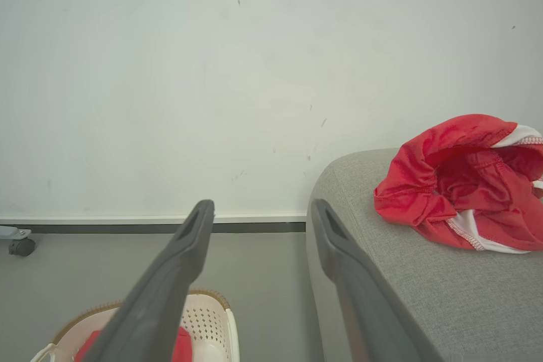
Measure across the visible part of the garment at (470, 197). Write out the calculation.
Actual size ≈ 13.4 cm
Opposite edges: (466, 249), (478, 114)
Apparent size = √((478 - 466)² + (249 - 114)²) = 136 px
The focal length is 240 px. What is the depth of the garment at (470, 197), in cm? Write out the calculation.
Distance from the camera = focal length × actual size / apparent size = 240 × 13.4 / 136 = 23.6 cm
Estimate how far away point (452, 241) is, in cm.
24.3
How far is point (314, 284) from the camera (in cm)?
45.2
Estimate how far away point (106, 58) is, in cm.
51.9
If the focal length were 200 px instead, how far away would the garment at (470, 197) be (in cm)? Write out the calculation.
Distance from the camera = focal length × actual size / apparent size = 200 × 13.4 / 136 = 19.7 cm
